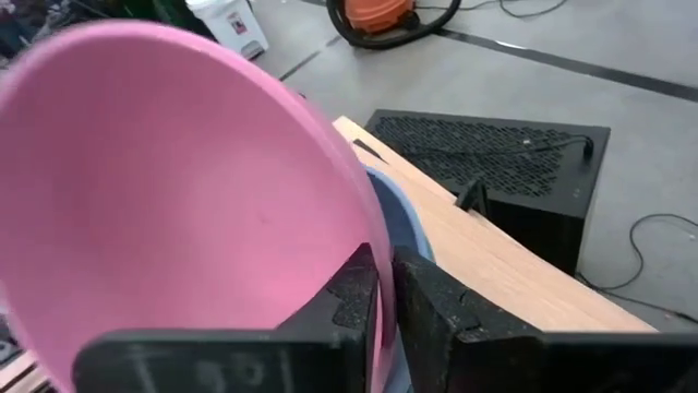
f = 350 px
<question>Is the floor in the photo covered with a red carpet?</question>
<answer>No, it's bare grey</answer>
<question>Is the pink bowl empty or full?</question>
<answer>It is empty</answer>
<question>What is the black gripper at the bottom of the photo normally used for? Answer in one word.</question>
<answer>Grasping</answer>
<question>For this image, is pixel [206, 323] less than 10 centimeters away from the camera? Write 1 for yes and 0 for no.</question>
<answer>0</answer>
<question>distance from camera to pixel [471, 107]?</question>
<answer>179.6 centimeters</answer>
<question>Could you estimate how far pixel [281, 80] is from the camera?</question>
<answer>258.1 centimeters</answer>
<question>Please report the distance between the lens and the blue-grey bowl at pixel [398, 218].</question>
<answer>18.3 centimeters</answer>
